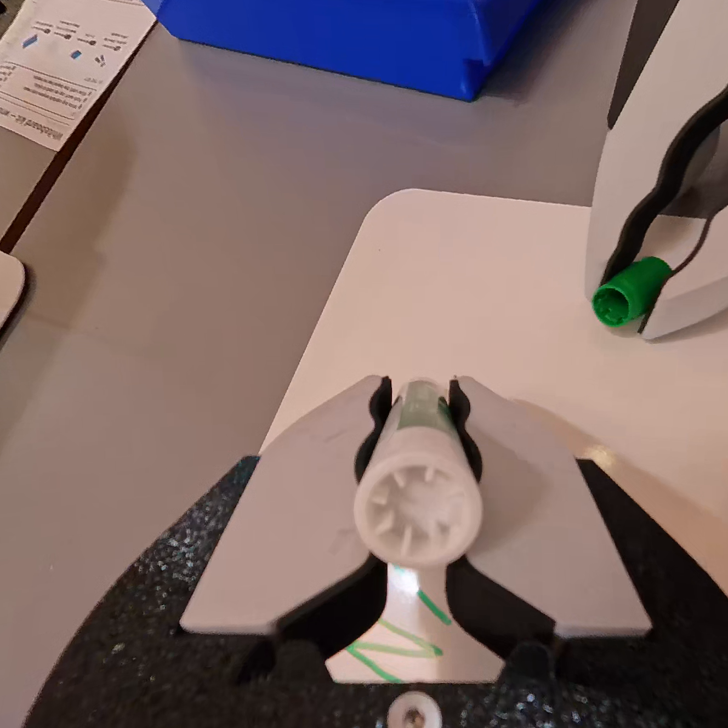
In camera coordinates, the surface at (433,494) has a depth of 0.062 m.
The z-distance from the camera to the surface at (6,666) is 0.222 m.
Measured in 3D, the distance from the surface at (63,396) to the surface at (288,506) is 0.256 m.
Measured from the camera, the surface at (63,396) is 0.282 m away.
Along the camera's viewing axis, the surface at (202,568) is 0.070 m out.
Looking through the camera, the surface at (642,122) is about 0.138 m away.
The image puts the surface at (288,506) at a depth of 0.081 m.
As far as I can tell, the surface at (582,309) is 0.172 m from the camera.
